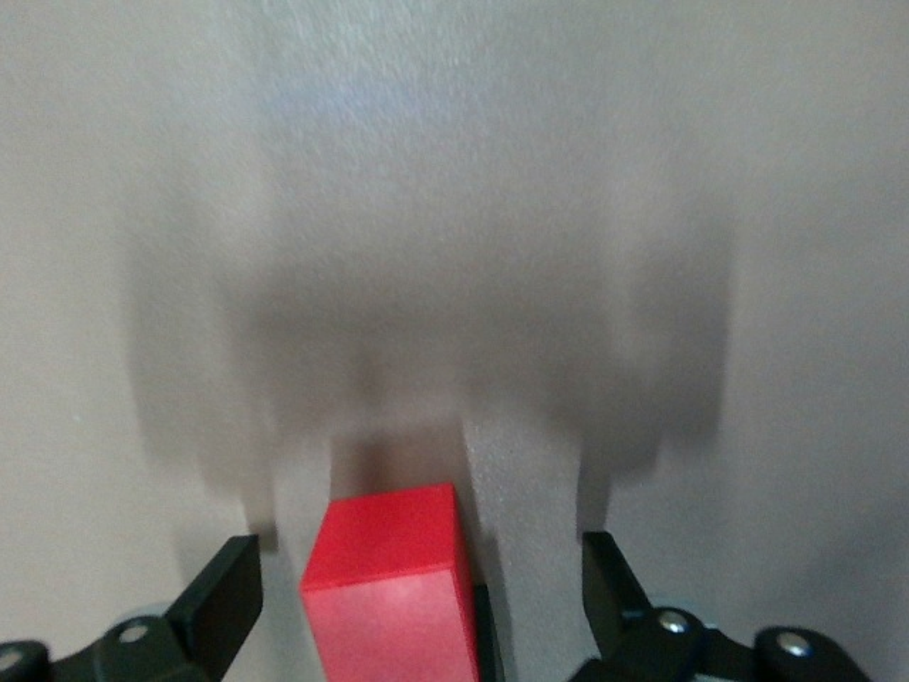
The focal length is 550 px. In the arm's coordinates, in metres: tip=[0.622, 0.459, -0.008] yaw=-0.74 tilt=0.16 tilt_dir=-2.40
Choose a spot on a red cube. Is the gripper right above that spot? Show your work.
Red cube: pixel (388, 584)
Where the gripper would land: (421, 543)
Error right in the picture: about -0.005 m
Error up in the picture: about 0.020 m (measured parallel to the ground, though from here the point appears below the landing spot)
Picture right, in the arm's axes = (cos(yaw), sin(yaw)) = (cos(-0.74), sin(-0.74)) = (0.738, -0.674)
Picture up, in the arm's axes = (-sin(yaw), cos(yaw)) = (0.674, 0.738)
Move = error right * picture right + error up * picture up = -0.005 * (0.738, -0.674) + 0.020 * (0.674, 0.738) = (0.010, 0.018) m
New position = tip + move = (0.622, 0.459) + (0.010, 0.018) = (0.632, 0.477) m
Distance to move = sqrt(0.010^2 + 0.018^2) = 0.021 m
Lined up (within 0.02 m)? 0.021 >= 0.02, so no
